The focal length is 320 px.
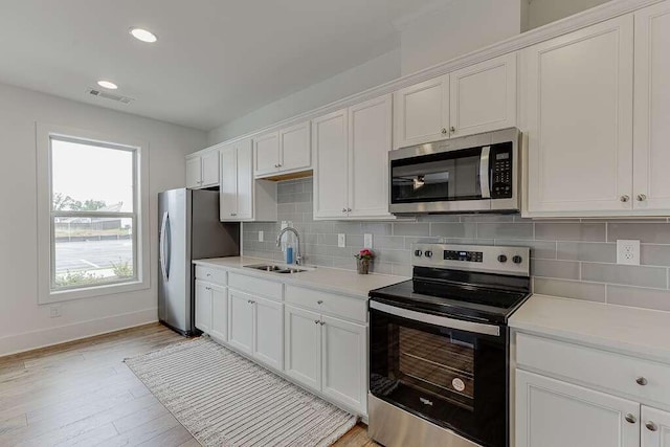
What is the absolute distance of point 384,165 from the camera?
232cm

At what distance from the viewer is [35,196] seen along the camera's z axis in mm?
3443

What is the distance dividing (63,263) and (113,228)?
25.0 inches

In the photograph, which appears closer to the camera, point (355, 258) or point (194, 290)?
point (355, 258)

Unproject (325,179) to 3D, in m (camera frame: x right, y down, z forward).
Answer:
(-0.08, -0.37, 2.72)

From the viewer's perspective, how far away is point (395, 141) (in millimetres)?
2246

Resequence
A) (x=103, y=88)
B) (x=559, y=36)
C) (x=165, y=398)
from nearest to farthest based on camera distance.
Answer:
(x=559, y=36) → (x=165, y=398) → (x=103, y=88)

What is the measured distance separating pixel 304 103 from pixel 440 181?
204 cm

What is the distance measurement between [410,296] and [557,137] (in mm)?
1109

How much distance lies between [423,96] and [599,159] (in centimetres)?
103

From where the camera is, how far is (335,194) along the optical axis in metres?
2.64

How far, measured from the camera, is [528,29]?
6.59 feet

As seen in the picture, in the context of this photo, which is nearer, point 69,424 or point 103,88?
point 69,424

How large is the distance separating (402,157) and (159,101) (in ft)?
10.0

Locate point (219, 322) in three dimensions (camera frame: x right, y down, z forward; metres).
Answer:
(-1.22, 1.05, 3.40)

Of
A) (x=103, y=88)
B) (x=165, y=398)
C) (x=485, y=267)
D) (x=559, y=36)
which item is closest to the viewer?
(x=559, y=36)

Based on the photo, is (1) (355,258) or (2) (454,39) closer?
(2) (454,39)

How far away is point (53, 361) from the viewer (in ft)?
10.3

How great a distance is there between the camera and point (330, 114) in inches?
105

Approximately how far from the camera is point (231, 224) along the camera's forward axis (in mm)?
4242

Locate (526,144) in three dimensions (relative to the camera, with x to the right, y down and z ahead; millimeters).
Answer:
(1013, -416, 1708)

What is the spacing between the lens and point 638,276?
64.4 inches

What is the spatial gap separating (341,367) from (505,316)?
3.81 ft
